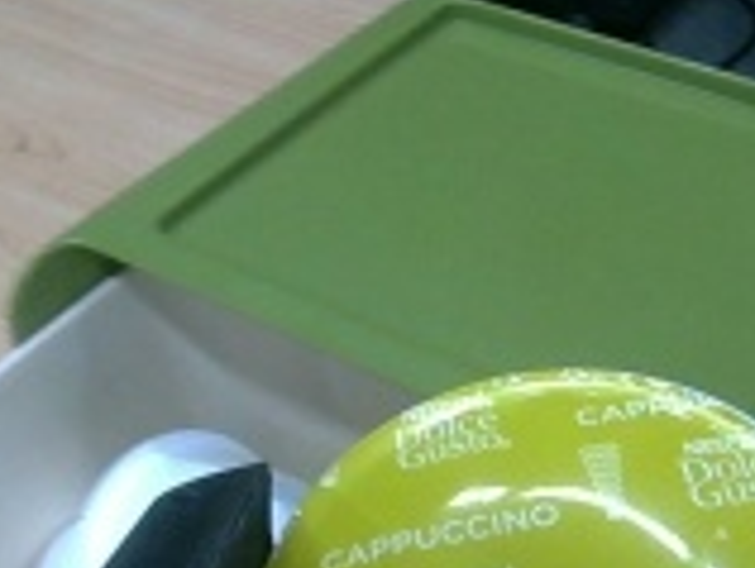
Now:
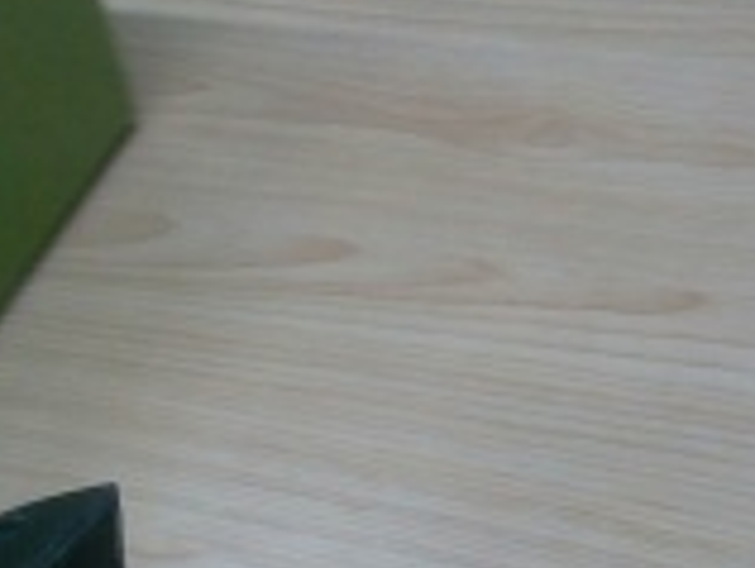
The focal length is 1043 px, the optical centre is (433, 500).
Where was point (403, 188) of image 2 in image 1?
out of view
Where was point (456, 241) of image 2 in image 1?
out of view
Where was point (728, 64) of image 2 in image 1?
out of view
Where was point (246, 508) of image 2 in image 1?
out of view
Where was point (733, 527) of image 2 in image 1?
out of view
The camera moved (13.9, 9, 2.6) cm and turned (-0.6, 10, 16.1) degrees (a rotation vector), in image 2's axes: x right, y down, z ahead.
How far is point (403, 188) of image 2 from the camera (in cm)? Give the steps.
In image 1: out of view, so can't triangulate
Depth by eye ≈ 26.9 cm
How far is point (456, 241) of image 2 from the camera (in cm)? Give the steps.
In image 1: out of view, so can't triangulate
Depth by eye ≈ 25.5 cm
